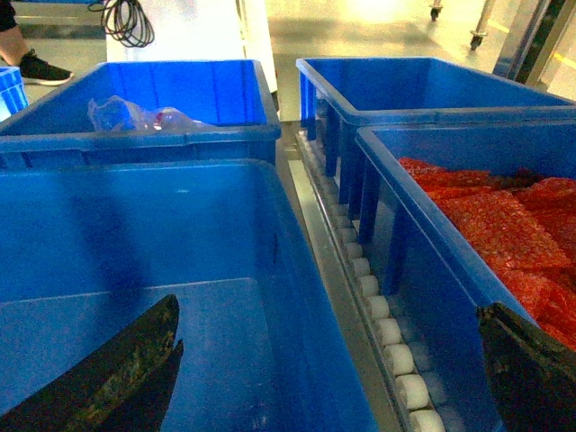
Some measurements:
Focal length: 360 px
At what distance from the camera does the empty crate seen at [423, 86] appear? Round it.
89 centimetres
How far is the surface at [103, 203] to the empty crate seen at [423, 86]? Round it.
80 centimetres
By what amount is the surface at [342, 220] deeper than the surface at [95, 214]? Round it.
21 centimetres
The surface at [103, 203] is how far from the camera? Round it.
36 centimetres
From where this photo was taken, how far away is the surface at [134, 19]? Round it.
103 centimetres
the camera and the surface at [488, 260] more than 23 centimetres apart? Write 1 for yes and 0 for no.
1
